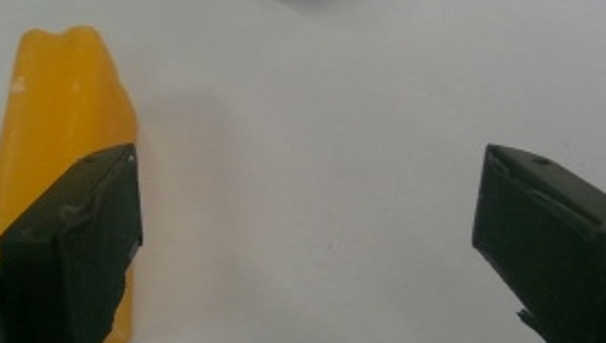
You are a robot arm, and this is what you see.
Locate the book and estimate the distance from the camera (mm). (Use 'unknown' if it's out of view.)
unknown
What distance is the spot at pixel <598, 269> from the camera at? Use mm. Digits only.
70
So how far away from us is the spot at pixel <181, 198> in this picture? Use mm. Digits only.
212
